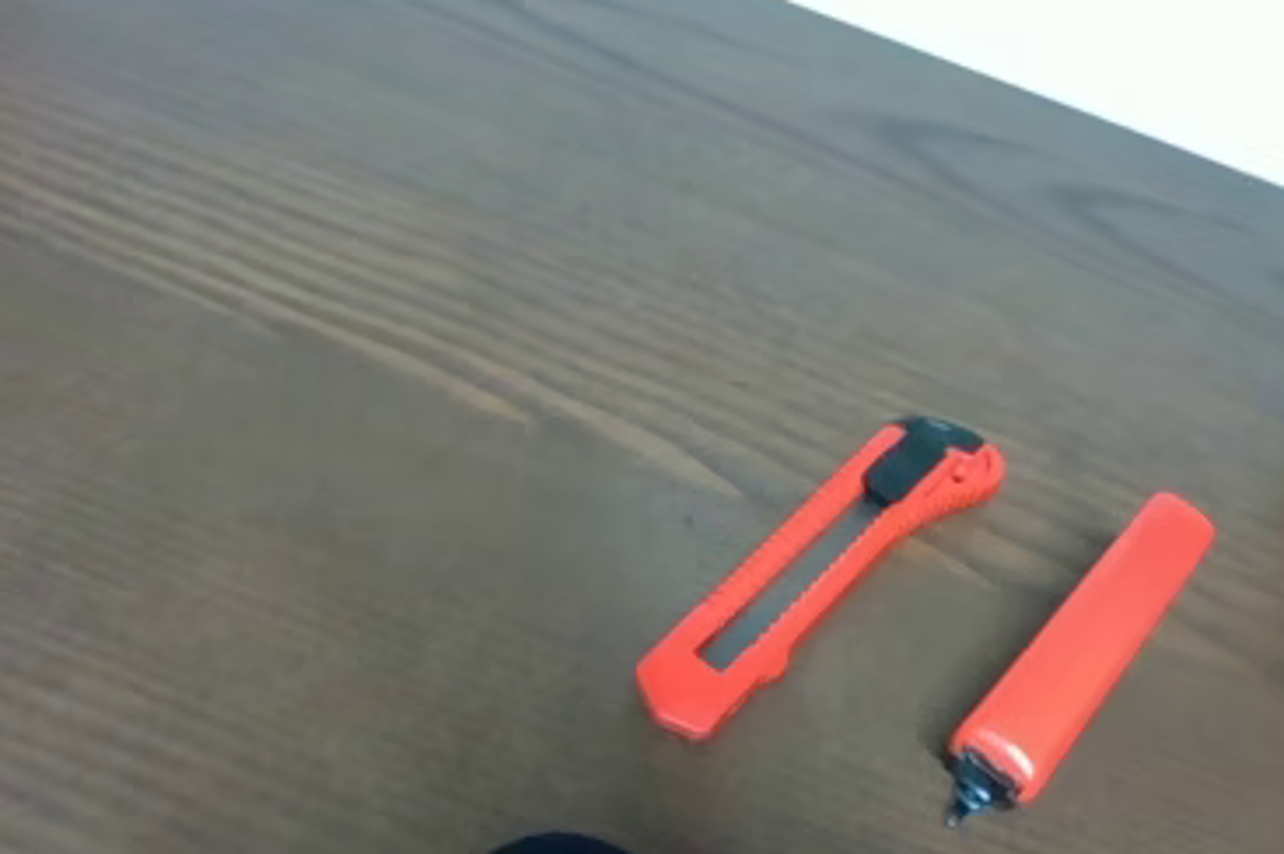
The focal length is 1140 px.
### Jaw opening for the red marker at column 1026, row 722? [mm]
20 millimeters.

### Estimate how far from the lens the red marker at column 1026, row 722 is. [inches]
10.1 inches.

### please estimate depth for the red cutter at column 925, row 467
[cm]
32.6 centimeters.

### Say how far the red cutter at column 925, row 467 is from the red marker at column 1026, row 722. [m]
0.095 meters.

